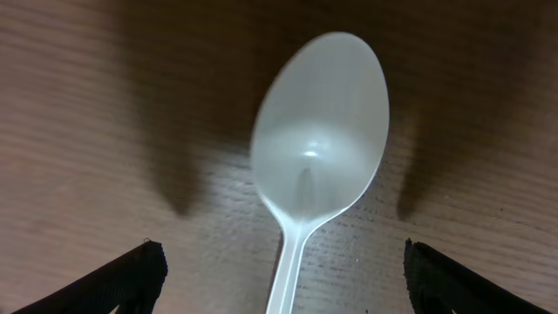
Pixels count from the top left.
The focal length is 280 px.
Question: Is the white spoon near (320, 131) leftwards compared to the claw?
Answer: no

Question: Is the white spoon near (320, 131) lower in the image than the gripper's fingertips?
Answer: No.

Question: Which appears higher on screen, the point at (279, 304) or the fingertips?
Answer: In the frame, the fingertips appear higher than the point at (279, 304).

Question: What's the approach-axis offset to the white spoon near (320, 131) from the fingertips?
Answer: Roughly 6 millimeters ahead of the tips.

